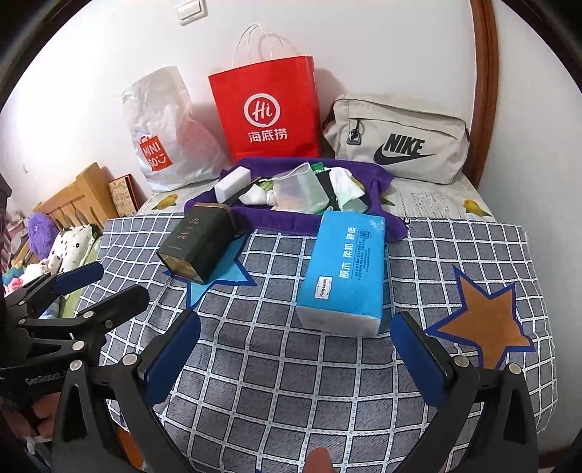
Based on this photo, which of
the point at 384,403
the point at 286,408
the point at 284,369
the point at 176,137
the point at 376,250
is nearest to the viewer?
the point at 384,403

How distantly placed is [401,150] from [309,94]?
0.761 ft

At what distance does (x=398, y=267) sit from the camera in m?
0.295

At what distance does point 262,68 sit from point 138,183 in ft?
2.405

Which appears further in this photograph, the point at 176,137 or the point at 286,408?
the point at 176,137

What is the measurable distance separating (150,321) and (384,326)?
32.4 cm

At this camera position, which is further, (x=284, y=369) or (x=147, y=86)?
(x=147, y=86)

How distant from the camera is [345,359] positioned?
222mm

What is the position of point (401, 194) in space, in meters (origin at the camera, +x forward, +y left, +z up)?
(0.413, -0.215, 0.108)

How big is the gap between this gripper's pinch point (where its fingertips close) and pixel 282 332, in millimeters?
140

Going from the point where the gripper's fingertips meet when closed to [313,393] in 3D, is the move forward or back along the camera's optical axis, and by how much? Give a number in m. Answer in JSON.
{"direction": "forward", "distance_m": 0.072}

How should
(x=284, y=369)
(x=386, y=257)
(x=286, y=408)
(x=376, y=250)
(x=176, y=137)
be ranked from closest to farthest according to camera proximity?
(x=286, y=408), (x=284, y=369), (x=376, y=250), (x=386, y=257), (x=176, y=137)

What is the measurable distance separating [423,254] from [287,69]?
17.35 inches

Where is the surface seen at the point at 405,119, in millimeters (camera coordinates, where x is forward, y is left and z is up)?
(392, -241, 282)

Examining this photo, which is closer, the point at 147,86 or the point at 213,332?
the point at 213,332

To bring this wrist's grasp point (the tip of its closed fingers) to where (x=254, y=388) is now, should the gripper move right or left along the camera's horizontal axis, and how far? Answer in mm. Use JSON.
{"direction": "left", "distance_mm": 46}

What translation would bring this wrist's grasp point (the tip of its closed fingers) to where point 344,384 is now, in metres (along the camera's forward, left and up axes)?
(0.074, -0.051, -0.109)

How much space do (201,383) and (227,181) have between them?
350mm

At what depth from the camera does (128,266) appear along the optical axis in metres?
0.367

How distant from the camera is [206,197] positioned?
0.417 meters

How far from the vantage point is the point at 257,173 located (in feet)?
1.716

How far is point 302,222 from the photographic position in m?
0.349

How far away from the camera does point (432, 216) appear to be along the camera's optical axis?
0.364 meters

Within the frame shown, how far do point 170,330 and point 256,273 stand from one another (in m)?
0.238

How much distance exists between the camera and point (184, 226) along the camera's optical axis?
32.3 cm

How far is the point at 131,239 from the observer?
42.1 cm

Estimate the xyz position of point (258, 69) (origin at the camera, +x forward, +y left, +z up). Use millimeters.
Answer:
(362, 79, 380)
